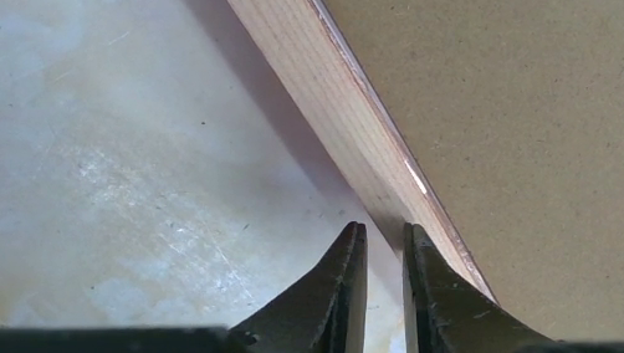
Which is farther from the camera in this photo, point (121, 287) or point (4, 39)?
point (121, 287)

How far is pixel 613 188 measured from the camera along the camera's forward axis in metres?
0.17

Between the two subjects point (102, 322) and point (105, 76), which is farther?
point (102, 322)

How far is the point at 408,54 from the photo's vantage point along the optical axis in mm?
142

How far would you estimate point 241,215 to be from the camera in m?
0.16

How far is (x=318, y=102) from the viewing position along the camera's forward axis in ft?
0.43

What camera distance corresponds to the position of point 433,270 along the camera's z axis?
105 millimetres

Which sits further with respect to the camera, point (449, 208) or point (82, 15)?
point (449, 208)

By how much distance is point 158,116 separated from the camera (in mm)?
148

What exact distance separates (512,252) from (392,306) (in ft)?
0.15

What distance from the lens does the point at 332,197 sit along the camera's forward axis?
0.538 feet

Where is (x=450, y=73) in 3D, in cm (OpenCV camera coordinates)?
(3.9, -2.9, 14.6)

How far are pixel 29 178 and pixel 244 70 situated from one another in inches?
2.44

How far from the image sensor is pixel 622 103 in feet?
0.51

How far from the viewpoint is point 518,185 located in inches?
6.41

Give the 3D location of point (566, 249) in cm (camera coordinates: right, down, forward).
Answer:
(8.7, 2.5, 17.5)

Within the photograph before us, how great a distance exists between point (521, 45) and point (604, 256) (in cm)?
8.6

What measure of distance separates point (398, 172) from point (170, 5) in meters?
0.07

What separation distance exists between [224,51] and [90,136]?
0.04 metres

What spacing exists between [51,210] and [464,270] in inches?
4.76

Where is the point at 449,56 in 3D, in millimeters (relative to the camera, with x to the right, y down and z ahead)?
(38, -33, 144)
